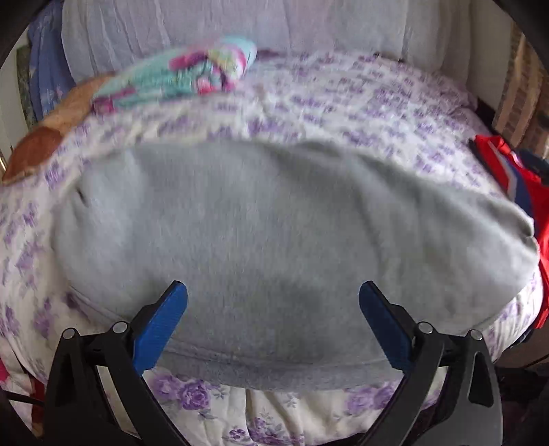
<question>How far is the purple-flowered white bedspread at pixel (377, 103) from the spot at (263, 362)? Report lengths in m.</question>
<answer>0.621 meters</answer>
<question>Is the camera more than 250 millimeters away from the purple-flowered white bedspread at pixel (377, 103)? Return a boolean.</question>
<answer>True</answer>
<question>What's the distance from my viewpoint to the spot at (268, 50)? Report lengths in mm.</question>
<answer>623 millimeters</answer>
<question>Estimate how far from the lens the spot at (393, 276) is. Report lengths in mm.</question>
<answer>138 millimeters</answer>
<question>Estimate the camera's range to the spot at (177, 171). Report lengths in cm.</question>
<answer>15.1 centimeters</answer>
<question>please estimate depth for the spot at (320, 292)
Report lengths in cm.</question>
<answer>13.4 centimeters</answer>
